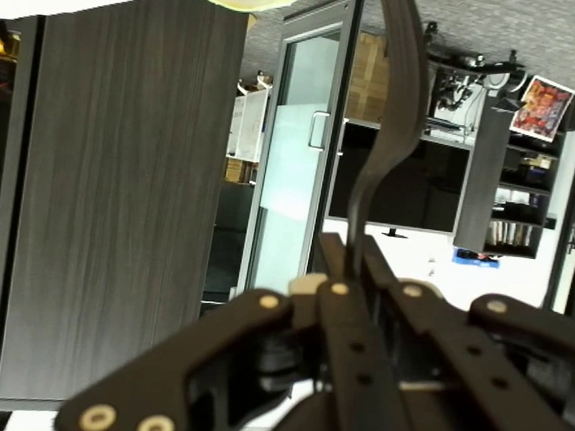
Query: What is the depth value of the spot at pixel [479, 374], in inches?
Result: ~3.6 inches
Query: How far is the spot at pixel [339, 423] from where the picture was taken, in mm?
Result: ~76 millimeters
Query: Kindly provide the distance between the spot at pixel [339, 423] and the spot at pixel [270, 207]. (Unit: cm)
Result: ~379.3 centimeters
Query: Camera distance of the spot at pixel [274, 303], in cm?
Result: ~11.7 centimeters
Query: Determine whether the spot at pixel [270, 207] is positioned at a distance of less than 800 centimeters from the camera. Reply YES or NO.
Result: YES
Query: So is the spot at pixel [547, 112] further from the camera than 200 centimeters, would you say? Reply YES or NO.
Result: YES
